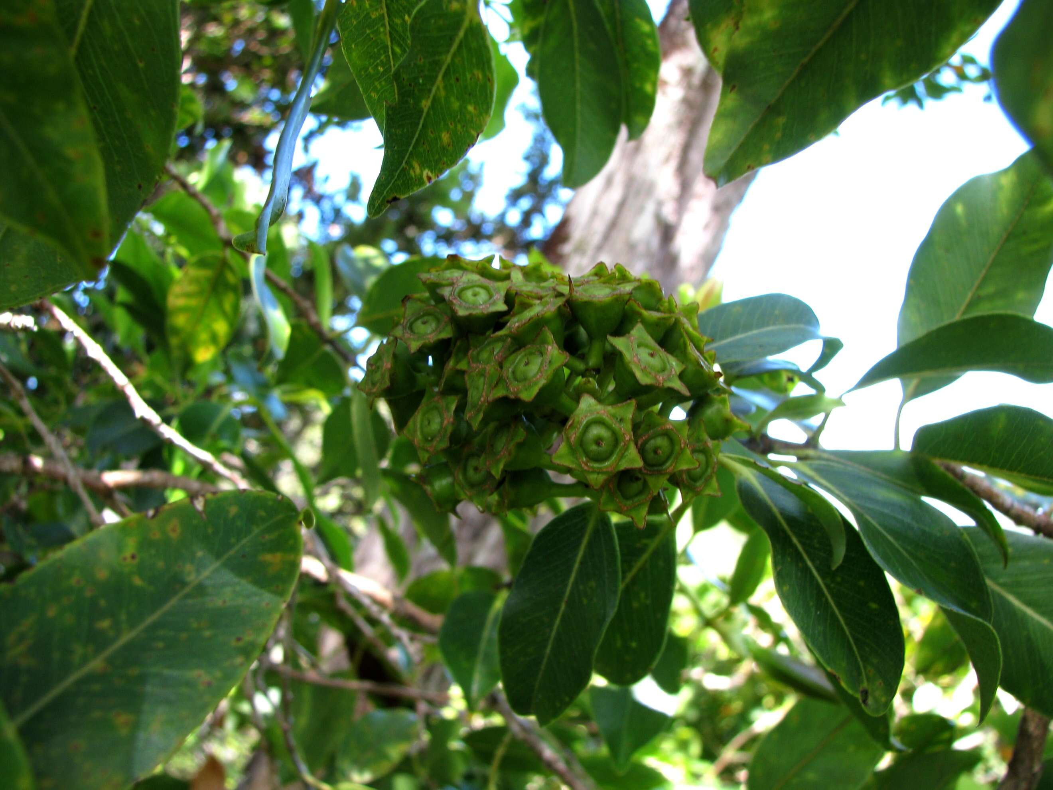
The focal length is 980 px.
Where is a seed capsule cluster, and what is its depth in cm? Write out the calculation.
Pixel: (550, 389)
Endpoints: (373, 357), (739, 423)
Size in the image = sqrt((739 - 373)^2 + (423 - 357)^2) = 372 px
Physical size ≈ 7.0 cm
Depth = focal length * physical size / size in the image = 980 * 7.0 / 372 = 18.4 cm
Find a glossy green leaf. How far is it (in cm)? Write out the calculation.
Pixel: (919, 555)
Endpoints: (831, 458), (999, 671)
Size in the image = sqrt((999 - 831)^2 + (671 - 458)^2) = 271 px
Physical size ≈ 5.2 cm
Depth = focal length * physical size / size in the image = 980 * 5.2 / 271 = 18.8 cm
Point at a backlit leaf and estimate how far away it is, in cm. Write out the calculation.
Pixel: (559, 612)
Endpoints: (530, 713), (589, 502)
Size in the image = sqrt((589 - 530)^2 + (713 - 502)^2) = 219 px
Physical size ≈ 4.5 cm
Depth = focal length * physical size / size in the image = 980 * 4.5 / 219 = 20.1 cm
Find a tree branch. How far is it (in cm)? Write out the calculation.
Pixel: (139, 402)
Endpoints: (40, 303), (251, 486)
Size in the image = sqrt((251 - 40)^2 + (486 - 303)^2) = 279 px
Physical size ≈ 6.4 cm
Depth = focal length * physical size / size in the image = 980 * 6.4 / 279 = 22.5 cm
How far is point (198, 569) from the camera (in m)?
0.149
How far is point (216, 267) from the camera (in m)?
0.281
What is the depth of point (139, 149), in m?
0.142
